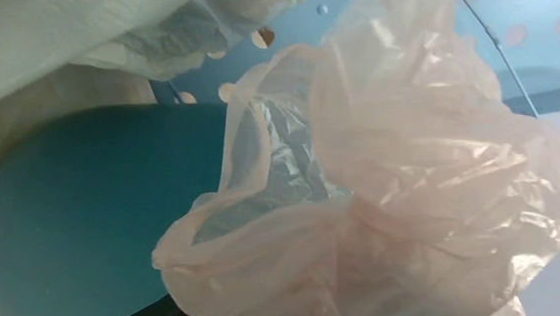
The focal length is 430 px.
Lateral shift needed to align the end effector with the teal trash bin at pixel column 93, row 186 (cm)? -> Left: 10.8 centimetres.
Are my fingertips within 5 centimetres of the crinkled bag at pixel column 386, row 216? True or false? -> False.
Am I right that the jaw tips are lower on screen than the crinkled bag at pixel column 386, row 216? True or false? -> True.
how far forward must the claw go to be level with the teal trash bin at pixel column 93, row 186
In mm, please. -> 77 millimetres.
